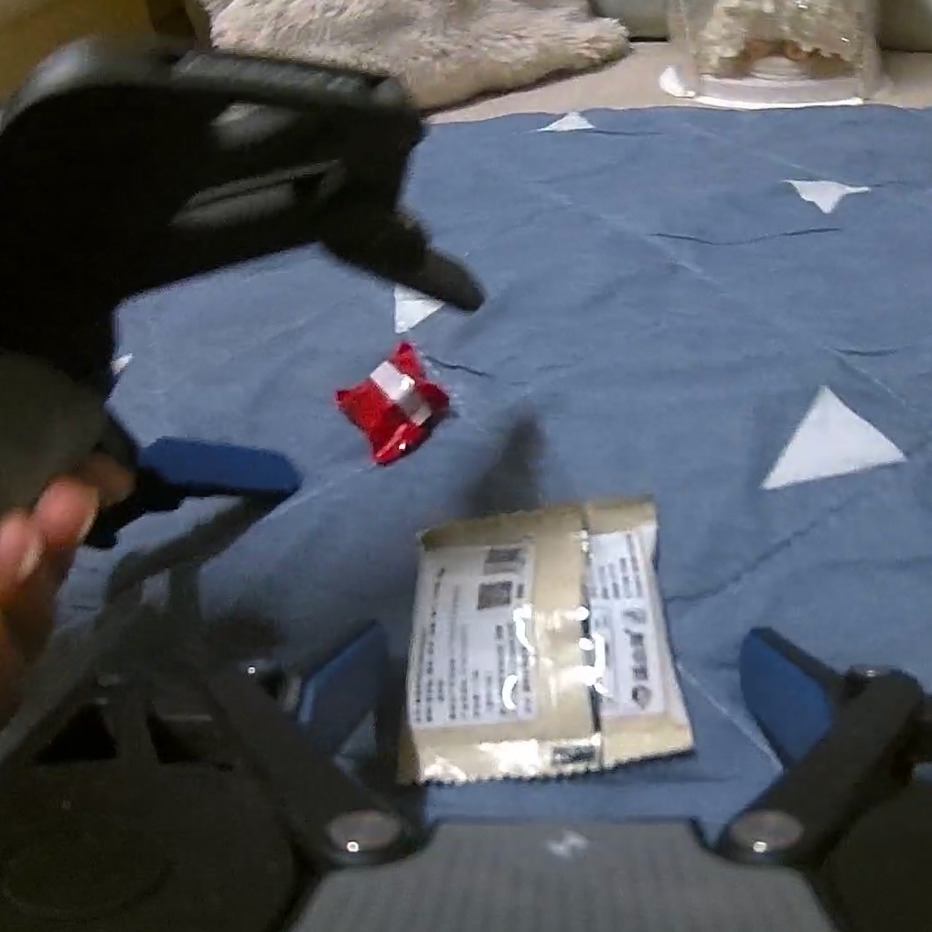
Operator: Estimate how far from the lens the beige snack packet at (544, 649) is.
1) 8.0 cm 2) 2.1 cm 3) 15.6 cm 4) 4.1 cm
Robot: 3
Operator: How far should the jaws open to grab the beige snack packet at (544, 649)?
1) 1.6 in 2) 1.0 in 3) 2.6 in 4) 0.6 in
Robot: 3
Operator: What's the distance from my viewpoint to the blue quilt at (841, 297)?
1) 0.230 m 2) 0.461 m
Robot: 1
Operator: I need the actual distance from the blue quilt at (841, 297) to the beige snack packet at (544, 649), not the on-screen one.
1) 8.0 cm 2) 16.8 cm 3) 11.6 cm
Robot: 2
